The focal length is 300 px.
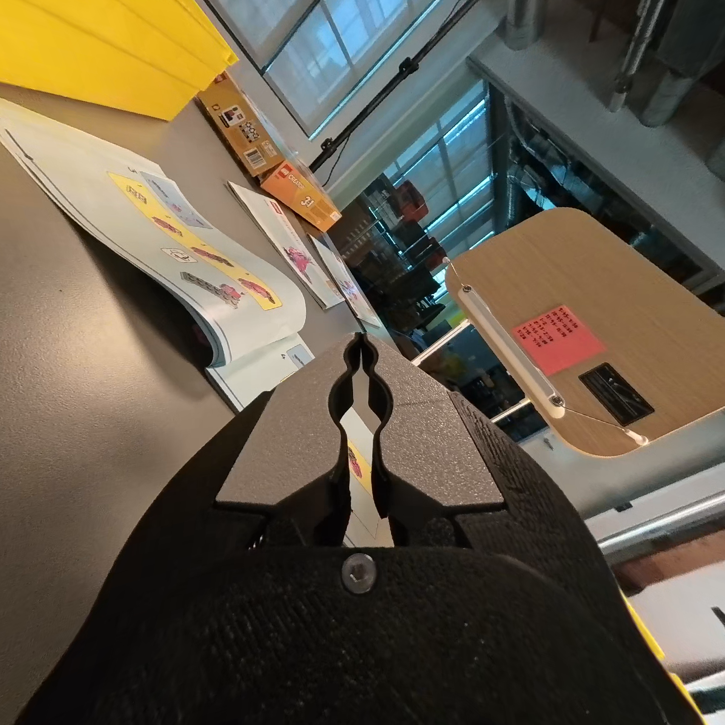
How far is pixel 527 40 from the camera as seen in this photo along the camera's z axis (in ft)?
8.744

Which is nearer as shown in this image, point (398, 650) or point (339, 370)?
point (398, 650)

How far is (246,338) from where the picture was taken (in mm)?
187

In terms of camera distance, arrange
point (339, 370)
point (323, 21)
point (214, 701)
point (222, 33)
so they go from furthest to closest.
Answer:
point (323, 21) → point (222, 33) → point (339, 370) → point (214, 701)

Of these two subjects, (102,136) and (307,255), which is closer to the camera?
(102,136)

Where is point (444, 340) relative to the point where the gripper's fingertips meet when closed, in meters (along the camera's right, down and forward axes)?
(0.133, -0.021, 0.337)

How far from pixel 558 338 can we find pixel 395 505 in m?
0.414

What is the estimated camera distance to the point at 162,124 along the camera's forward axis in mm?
328

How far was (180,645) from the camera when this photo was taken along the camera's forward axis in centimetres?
4.3

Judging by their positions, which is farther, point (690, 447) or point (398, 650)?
point (690, 447)

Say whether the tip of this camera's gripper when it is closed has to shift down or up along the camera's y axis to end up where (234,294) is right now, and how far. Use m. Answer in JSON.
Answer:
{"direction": "up", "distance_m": 0.030}

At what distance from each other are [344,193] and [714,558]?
4310mm

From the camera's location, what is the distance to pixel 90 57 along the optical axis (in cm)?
19.6

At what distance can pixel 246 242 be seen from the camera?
1.068 feet

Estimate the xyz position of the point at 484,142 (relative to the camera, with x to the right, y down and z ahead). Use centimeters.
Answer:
(182.9, -328.8, 455.5)

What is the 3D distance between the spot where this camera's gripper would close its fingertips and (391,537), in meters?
0.161

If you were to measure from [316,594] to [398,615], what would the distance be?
0.013 metres

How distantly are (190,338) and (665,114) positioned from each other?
136.32 inches

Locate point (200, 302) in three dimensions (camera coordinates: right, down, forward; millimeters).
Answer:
(-88, -33, 166)

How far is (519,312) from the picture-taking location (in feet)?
1.395

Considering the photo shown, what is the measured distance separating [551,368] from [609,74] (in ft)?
11.610

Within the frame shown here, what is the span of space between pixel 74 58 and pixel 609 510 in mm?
4462

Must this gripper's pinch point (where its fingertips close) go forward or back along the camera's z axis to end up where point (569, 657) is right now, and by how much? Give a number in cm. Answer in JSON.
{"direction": "back", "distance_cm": 11.2}

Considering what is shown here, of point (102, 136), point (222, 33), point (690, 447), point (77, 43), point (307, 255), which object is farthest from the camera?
point (690, 447)

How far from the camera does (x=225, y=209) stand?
333mm

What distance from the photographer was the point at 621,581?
80.63 inches

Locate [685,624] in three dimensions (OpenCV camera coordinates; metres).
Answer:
(3.470, 2.810, 3.264)
